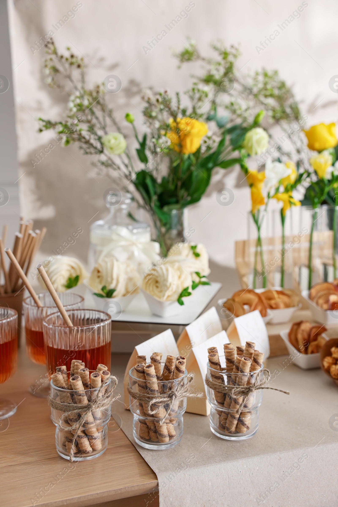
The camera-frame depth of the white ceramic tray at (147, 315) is 1.103 metres.
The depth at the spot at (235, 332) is 0.998 metres.
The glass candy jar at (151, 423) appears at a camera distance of 0.837 metres.
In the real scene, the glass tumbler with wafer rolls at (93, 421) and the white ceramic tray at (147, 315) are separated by 0.313 metres, point to point.
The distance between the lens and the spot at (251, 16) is 1.476 metres.
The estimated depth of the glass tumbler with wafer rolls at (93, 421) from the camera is 0.815 metres.
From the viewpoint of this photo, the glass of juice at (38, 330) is 1.002 metres away.
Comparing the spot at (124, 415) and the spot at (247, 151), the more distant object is the spot at (247, 151).
